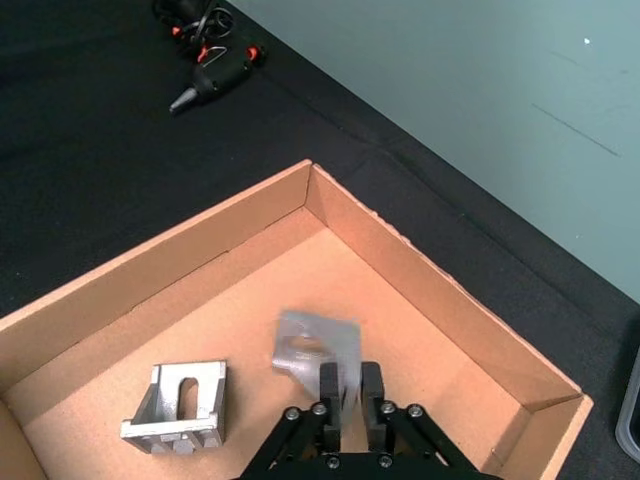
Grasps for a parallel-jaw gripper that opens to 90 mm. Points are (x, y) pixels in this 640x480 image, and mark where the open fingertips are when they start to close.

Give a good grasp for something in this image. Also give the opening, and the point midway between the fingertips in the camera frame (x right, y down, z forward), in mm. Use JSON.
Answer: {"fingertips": [[119, 403], [248, 398]], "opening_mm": 57, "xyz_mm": [-62, 74, 180]}

